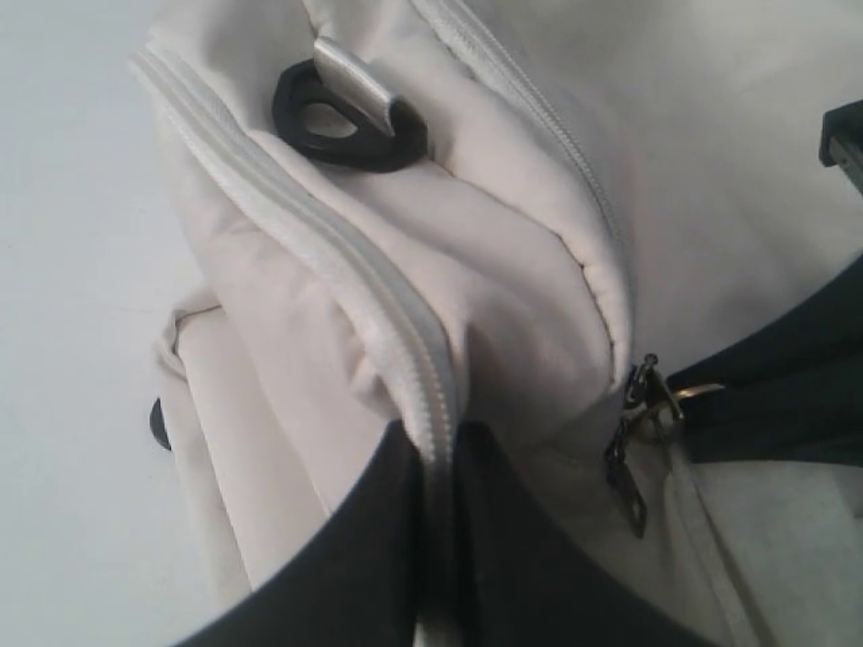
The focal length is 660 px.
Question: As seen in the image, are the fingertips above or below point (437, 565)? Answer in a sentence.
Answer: The fingertips appear above point (437, 565) in the image.

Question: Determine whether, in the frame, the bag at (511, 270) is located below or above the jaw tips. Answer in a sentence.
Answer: In the frame, the bag at (511, 270) is above the jaw tips.

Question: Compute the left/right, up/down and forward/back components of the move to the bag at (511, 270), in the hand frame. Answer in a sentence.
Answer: For the jaws to reach the bag at (511, 270), they need to travel 1 in right, 1 in up and 1 in forward.

